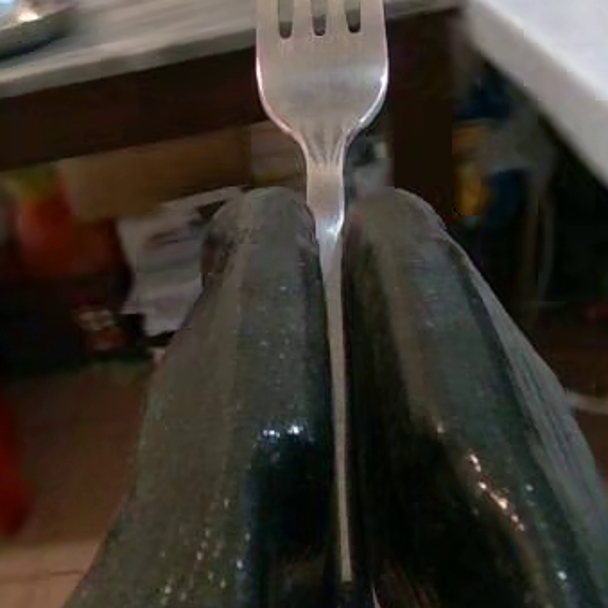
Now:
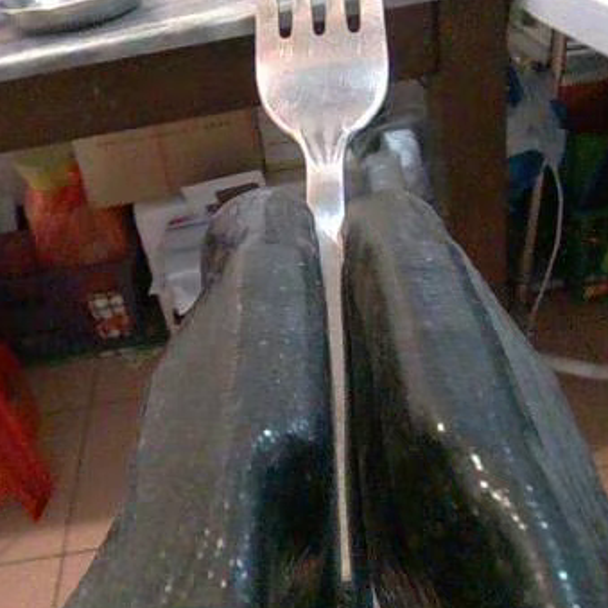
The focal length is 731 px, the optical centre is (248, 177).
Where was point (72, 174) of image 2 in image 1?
[58, 189]
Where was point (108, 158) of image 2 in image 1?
[92, 174]
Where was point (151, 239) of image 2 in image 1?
[134, 254]
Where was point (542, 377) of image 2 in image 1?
on the gripper
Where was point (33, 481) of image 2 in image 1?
[8, 500]
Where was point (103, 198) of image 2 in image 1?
[88, 212]
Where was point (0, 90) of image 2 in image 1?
out of view
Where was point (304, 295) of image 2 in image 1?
on the gripper
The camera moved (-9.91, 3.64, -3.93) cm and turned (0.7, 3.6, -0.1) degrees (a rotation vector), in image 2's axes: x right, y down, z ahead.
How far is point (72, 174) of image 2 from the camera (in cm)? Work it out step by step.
Match in image 1: (58, 189)
Lens distortion: small
With the camera's turn undone = (58, 189) rotated by (-0.7, -3.6, 0.1) degrees = (8, 198)
Disparity in x = 8 − 72 = -64 px
Pixels from centre = 8 − 248 = -240 px
Depth = (focal length × move right − pixels from centre × move ahead) / disparity = (731 × (-9.91) − (-240) × (-3.93)) / (-64) = (-7244.21 − 943.2) / (-64) = -8187.41 / (-64) = 127.9 cm
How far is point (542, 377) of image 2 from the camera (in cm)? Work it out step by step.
Match in image 1: it moves with the camera, so can't triangulate
Estimated depth ≈ 6.5 cm
